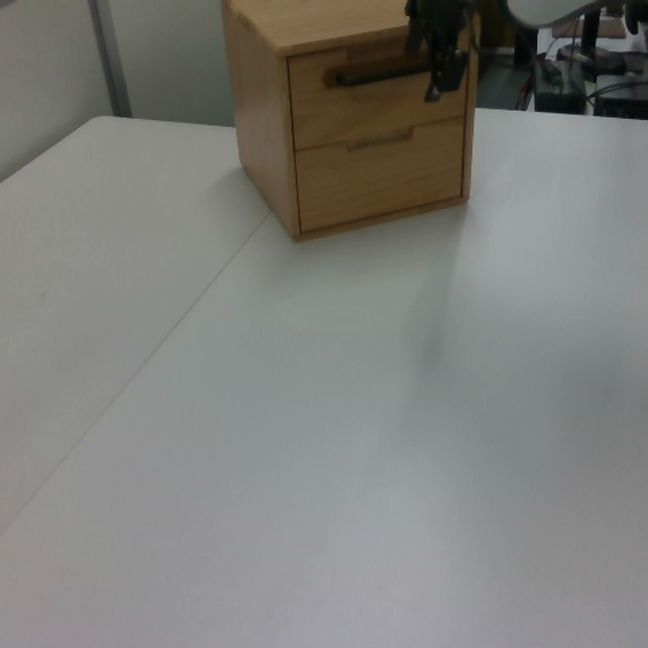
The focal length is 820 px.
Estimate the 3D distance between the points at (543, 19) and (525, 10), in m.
0.023
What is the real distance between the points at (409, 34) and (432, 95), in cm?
9.9
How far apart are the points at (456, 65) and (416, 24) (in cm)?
10.0
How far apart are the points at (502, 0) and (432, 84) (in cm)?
23.2
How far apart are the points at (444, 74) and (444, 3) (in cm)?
9.3
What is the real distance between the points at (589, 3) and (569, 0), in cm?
2.3
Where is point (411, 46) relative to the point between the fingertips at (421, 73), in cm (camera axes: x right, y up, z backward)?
-1.4, 4.1, -0.8
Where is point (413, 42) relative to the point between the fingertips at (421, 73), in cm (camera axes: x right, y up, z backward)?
-1.1, 4.5, -0.2
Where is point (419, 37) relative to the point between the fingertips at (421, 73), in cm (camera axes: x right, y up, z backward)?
-0.5, 5.0, 0.5
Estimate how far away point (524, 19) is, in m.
0.893
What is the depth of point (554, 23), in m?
0.895
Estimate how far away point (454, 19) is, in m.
1.034
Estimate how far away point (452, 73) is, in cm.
107.4
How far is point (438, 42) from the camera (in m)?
1.079
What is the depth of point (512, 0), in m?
0.879
